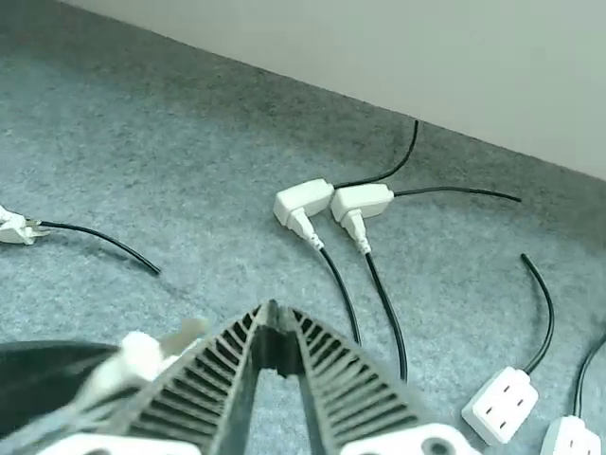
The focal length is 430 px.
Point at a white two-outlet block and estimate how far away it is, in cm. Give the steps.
Position in the image: (499, 408)
Opposite edges: (478, 432), (528, 378)
Size in the image = sqrt((528 - 478)**2 + (432 - 378)**2) = 74 px
Real size ~ 5.3 cm
Depth = focal length * real size / size in the image = 430 * 5.3 / 74 = 30.8 cm
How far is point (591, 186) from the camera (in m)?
0.428
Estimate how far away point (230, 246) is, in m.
0.352
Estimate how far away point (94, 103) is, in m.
0.423
